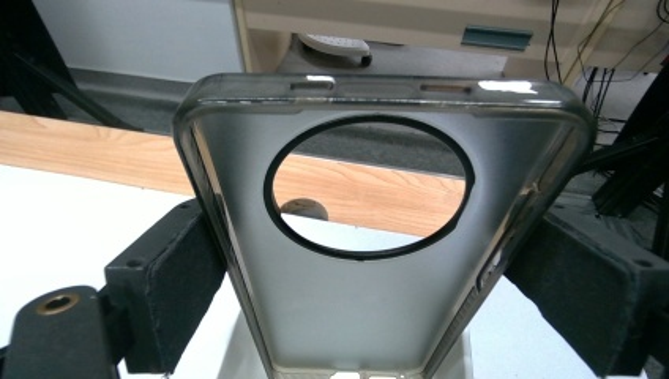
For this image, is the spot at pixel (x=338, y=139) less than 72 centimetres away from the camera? no
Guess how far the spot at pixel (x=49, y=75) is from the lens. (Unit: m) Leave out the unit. 1.213
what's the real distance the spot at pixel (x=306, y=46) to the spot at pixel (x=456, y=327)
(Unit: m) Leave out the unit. 1.926
